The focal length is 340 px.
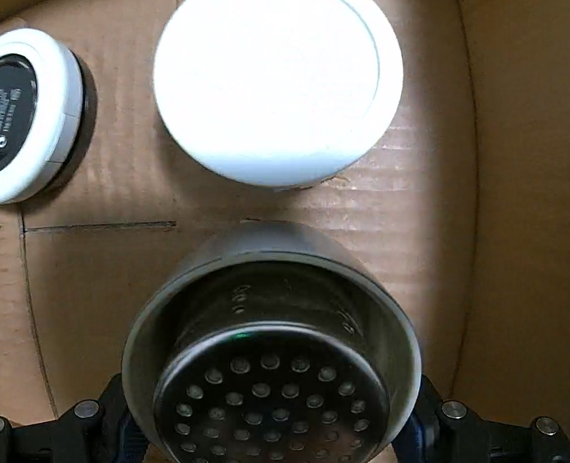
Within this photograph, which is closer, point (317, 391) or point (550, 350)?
point (317, 391)

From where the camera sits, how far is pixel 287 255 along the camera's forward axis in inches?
2.77

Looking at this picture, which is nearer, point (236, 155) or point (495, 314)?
point (236, 155)

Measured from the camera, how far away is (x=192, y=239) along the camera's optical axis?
0.418ft

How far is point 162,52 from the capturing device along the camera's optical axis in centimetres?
7.7

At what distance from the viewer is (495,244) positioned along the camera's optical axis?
120 millimetres

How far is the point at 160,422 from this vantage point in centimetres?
6.0

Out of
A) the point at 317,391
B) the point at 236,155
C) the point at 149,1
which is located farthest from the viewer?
the point at 149,1

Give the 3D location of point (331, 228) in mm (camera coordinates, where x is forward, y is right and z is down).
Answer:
(128, 17, -1)

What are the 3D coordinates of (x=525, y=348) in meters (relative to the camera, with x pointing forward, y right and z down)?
(0.098, 0.088, 0.041)

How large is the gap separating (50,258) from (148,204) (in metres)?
0.056

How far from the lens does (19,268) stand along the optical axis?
5.00 inches

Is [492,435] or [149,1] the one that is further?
[149,1]

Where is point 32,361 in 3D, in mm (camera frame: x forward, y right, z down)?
(133, -130, 65)

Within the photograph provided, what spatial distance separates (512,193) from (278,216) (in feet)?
0.296

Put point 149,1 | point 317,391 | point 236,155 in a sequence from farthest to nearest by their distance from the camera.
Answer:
point 149,1 > point 236,155 > point 317,391

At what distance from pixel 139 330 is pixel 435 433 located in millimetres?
74

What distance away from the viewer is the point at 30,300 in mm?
129

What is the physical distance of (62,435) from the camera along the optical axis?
56mm

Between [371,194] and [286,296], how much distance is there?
0.073m

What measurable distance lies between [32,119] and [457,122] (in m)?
0.161

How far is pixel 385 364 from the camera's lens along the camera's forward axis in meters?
0.077

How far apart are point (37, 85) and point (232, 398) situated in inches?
4.61
